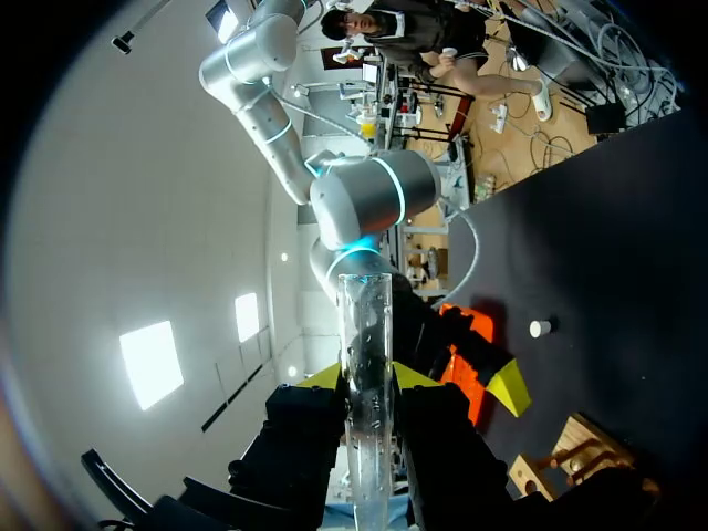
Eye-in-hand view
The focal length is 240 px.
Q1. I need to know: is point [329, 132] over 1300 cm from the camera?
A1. No

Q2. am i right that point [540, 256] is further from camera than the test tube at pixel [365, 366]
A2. Yes

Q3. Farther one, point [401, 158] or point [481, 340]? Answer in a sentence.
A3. Point [401, 158] is the more distant one.

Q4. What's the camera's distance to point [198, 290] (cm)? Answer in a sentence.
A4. I'd estimate 195.6 cm.

